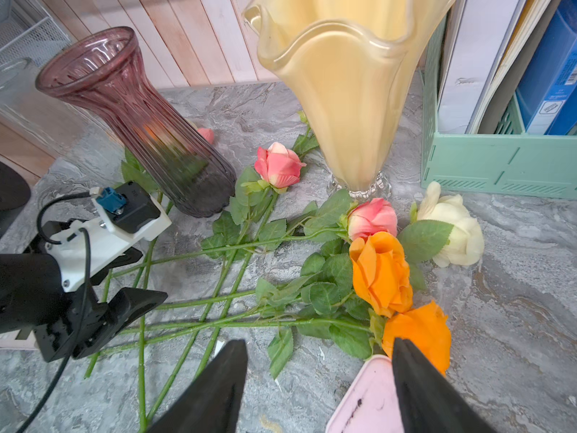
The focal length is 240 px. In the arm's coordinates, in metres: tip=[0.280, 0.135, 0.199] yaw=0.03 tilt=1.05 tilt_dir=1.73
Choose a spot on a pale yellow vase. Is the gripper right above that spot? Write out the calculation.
Pale yellow vase: pixel (348, 93)
Spot straight below the gripper: (358, 369)
Error right in the picture ≈ 0.018 m, after correcting for the viewing angle (in raw pixels, the point is left of the landing spot)
Error up in the picture ≈ 0.152 m
Picture right, in the arm's axes = (cos(yaw), sin(yaw)) = (cos(0.03), sin(0.03)) = (1.000, 0.030)
Picture up, in the arm's axes = (-sin(yaw), cos(yaw)) = (-0.030, 1.000)
Move = error right × picture right + error up × picture up = 0.018 × (1.000, 0.030) + 0.152 × (-0.030, 1.000) = (0.013, 0.153) m
New position = tip + move = (0.280, 0.135) + (0.013, 0.153) = (0.293, 0.288) m
Distance to move = √(0.013² + 0.153²) = 0.154 m
Lined up (within 0.02 m)? 0.154 ≥ 0.02, so no
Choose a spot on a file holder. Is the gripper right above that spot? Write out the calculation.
File holder: pixel (550, 173)
Spot straight below the gripper: (358, 369)
Error right in the picture ≈ 0.224 m
Error up in the picture ≈ 0.173 m
Picture right, in the arm's axes = (cos(yaw), sin(yaw)) = (cos(0.03), sin(0.03)) = (1.000, 0.030)
Picture up, in the arm's axes = (-sin(yaw), cos(yaw)) = (-0.030, 1.000)
Move = error right × picture right + error up × picture up = 0.224 × (1.000, 0.030) + 0.173 × (-0.030, 1.000) = (0.219, 0.180) m
New position = tip + move = (0.280, 0.135) + (0.219, 0.180) = (0.499, 0.315) m
Distance to move = √(0.219² + 0.180²) = 0.283 m
Lined up (within 0.02 m)? 0.283 ≥ 0.02, so no
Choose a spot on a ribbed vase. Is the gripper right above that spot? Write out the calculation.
Ribbed vase: pixel (139, 123)
Spot straight below the gripper: (358, 369)
Error right in the picture ≈ -0.211 m
Error up in the picture ≈ 0.208 m
Picture right, in the arm's axes = (cos(yaw), sin(yaw)) = (cos(0.03), sin(0.03)) = (1.000, 0.030)
Picture up, in the arm's axes = (-sin(yaw), cos(yaw)) = (-0.030, 1.000)
Move = error right × picture right + error up × picture up = -0.211 × (1.000, 0.030) + 0.208 × (-0.030, 1.000) = (-0.217, 0.202) m
New position = tip + move = (0.280, 0.135) + (-0.217, 0.202) = (0.063, 0.337) m
Distance to move = √((-0.217)² + 0.202²) = 0.296 m
Lined up (within 0.02 m)? 0.296 ≥ 0.02, so no
